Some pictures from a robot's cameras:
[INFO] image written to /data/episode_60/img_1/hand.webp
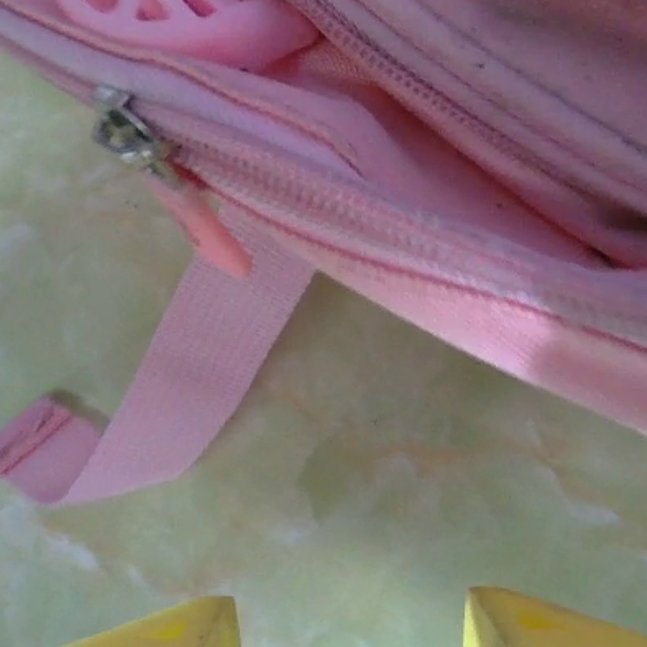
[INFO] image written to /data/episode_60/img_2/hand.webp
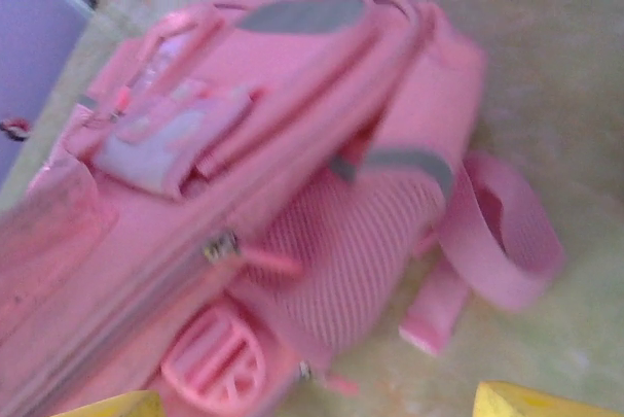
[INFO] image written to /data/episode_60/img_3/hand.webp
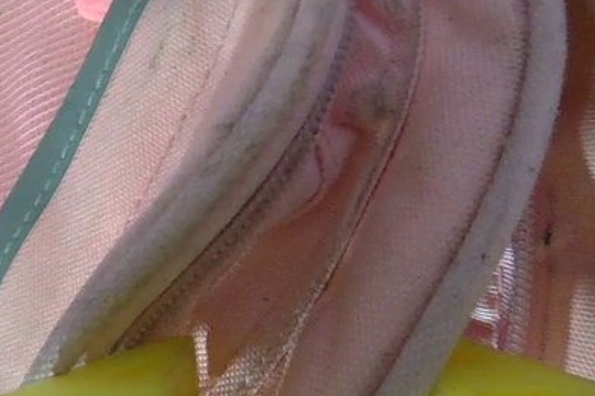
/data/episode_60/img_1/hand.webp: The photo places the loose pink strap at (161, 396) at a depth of 6.4 in.
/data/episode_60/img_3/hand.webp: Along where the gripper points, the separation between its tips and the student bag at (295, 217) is 0.4 in.
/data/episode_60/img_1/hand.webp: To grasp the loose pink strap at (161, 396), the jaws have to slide left.
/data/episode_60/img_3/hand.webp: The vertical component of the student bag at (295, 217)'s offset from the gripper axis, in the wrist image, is 0.8 in up.
